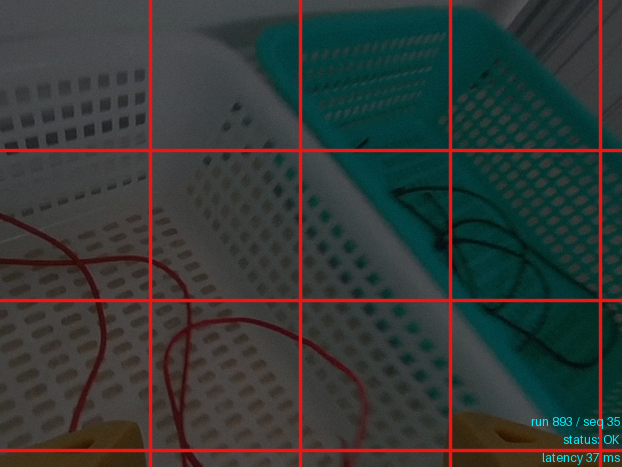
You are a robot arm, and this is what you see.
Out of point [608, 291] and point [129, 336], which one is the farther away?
Point [608, 291]
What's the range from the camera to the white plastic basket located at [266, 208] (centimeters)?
29.1 centimeters
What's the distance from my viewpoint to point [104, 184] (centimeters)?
30.4 centimeters
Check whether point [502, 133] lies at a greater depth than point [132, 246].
Yes
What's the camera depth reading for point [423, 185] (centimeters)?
45.3 centimeters
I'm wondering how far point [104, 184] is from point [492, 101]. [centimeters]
34.3 centimeters
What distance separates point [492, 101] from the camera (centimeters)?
46.1 centimeters
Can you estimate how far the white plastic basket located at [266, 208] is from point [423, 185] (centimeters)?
20.7 centimeters
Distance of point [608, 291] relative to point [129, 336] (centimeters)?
38.4 centimeters
